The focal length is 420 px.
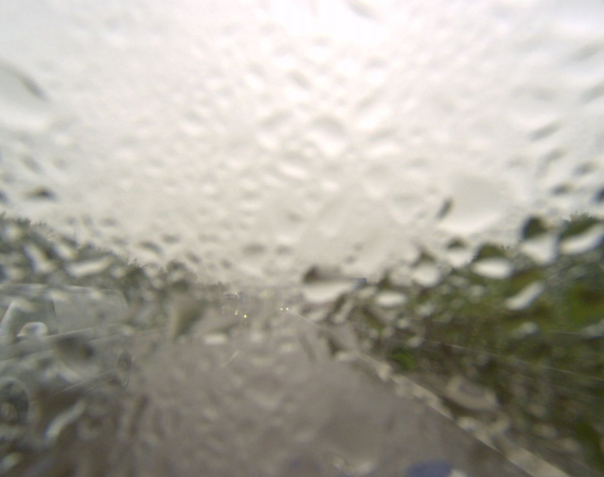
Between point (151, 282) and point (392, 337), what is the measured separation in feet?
177

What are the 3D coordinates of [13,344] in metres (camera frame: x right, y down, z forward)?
(-3.30, 1.21, 4.52)

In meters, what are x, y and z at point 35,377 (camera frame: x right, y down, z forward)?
(-3.21, 1.66, 4.69)

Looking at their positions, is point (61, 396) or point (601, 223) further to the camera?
point (601, 223)

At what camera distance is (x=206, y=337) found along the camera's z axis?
53.9 feet

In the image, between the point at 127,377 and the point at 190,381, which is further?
the point at 190,381

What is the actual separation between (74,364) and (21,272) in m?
33.2

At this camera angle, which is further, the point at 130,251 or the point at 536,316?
the point at 130,251

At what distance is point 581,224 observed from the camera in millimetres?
45900

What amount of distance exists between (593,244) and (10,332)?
163 ft

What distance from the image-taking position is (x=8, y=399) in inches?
165

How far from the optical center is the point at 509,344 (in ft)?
20.5

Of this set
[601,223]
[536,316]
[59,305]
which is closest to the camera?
[59,305]

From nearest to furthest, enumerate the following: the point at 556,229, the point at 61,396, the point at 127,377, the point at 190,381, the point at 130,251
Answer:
1. the point at 61,396
2. the point at 127,377
3. the point at 190,381
4. the point at 556,229
5. the point at 130,251

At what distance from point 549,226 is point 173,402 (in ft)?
181

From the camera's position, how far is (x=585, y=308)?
666cm

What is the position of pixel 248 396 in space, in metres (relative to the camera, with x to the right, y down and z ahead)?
(-0.99, 2.87, 7.21)

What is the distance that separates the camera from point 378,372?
380 inches

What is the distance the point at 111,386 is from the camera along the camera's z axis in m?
6.88

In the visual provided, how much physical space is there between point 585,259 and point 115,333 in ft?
155

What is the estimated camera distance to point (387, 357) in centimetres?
1135

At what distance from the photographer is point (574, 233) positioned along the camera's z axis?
151 ft

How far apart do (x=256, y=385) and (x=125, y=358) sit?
8.62ft
